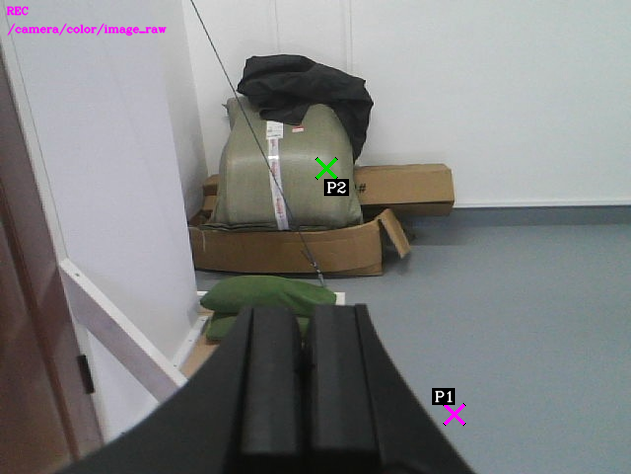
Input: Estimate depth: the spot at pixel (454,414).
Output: About 1.3 m.
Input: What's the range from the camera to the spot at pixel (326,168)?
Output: About 2.0 m.
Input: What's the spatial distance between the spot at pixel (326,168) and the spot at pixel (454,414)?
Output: About 1.1 m.
